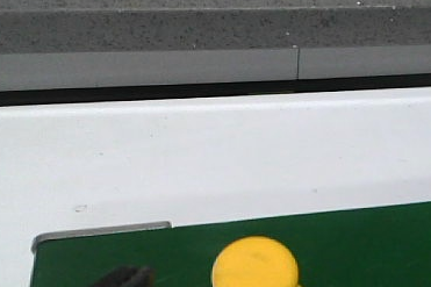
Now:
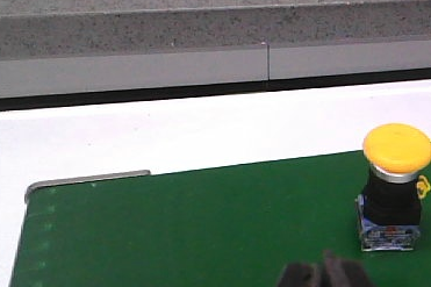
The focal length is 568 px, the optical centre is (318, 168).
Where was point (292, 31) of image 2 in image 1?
[328, 35]
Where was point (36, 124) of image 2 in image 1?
[44, 126]
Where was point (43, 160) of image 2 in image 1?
[52, 173]
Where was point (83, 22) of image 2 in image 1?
[94, 20]
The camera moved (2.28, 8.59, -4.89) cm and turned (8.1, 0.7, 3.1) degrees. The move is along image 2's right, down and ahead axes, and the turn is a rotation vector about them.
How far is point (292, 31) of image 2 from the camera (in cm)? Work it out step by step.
Match in image 1: (328, 35)
Lens distortion: small
Corrected for the turn = (328, 35) rotated by (-8.1, -0.7, -3.1) degrees = (316, 117)
Shift in y = 117 - 31 = 86 px
Pixels from centre = 117 - 168 = -51 px
Depth = (focal length * move down - pixels from centre * move ahead) / shift = (568 * 8.59 - (-51) * (-4.89)) / 86 = (4879.12 - 249.39) / 86 = 4629.73 / 86 = 53.8 cm
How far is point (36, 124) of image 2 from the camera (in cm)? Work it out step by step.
Match in image 1: (44, 126)
Lens distortion: small
Corrected for the turn = (44, 126) rotated by (-8.1, -0.7, -3.1) degrees = (35, 222)
Shift in y = 222 - 124 = 98 px
Pixels from centre = 222 - 168 = 54 px
Depth = (focal length * move down - pixels from centre * move ahead) / shift = (568 * 8.59 - 54 * (-4.89)) / 98 = (4879.12 - (-264.06)) / 98 = 5143.18 / 98 = 52.5 cm
